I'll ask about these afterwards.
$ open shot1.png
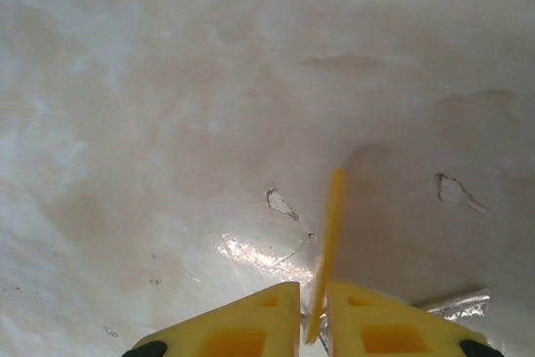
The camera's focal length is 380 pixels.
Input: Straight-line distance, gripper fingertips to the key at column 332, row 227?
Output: 2.8 cm.
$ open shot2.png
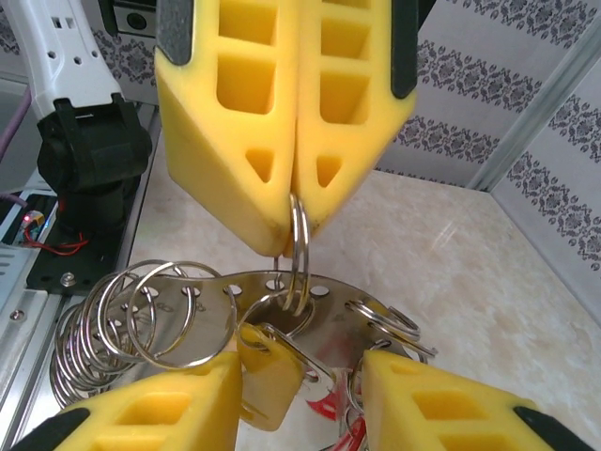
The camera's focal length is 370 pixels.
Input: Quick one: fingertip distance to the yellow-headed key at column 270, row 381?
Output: 1.7 cm.
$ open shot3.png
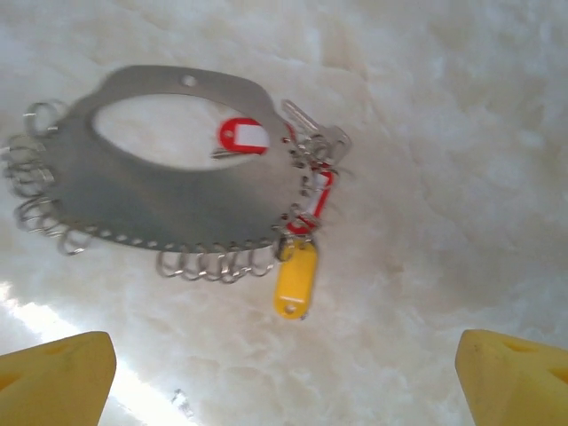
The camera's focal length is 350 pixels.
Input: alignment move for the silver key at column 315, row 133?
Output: Right 2.1 cm, then up 2.2 cm.
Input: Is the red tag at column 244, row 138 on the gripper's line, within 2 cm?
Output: No.
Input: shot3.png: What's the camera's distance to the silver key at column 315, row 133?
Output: 22.9 cm.
